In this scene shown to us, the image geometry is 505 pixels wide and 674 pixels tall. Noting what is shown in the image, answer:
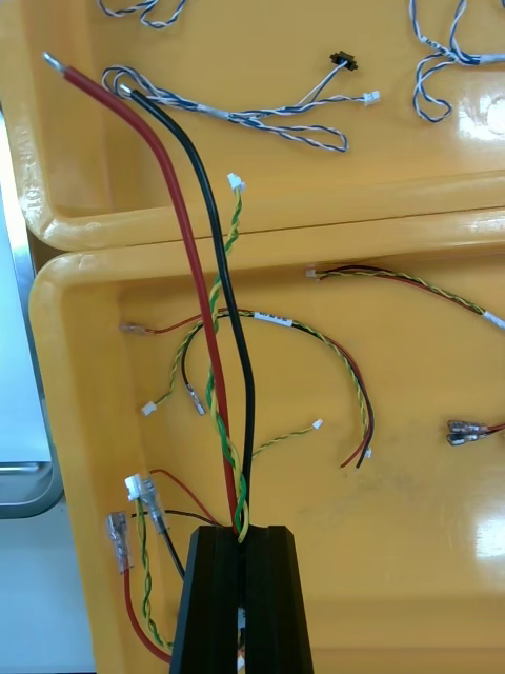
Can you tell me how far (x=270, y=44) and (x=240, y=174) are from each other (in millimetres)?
70

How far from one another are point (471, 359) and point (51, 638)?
36.1cm

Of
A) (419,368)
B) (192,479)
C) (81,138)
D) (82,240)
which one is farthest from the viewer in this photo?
(192,479)

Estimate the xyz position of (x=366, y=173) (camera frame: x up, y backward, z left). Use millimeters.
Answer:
(93, -235, -70)

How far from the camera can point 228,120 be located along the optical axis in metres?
0.24

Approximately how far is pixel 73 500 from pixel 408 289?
21.9cm

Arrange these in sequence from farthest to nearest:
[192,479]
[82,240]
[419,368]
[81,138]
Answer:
1. [192,479]
2. [419,368]
3. [81,138]
4. [82,240]

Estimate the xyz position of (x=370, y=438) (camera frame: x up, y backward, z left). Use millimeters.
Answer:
(-62, -251, -77)

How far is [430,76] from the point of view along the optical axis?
22.4 cm

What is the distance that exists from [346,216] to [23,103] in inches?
5.90

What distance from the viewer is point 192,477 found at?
0.27 metres

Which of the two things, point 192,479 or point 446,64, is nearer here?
point 446,64

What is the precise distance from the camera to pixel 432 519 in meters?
0.27

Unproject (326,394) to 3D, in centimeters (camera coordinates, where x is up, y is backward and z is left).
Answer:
(-3.6, -25.8, -5.2)

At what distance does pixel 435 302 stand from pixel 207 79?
183mm

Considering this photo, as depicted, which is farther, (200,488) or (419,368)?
(200,488)

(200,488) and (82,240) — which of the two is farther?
(200,488)

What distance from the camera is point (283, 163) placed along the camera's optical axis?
0.780 ft

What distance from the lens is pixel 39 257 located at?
234mm

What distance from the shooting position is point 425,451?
26.0 cm

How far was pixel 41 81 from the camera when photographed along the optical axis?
183 mm

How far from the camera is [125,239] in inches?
7.41
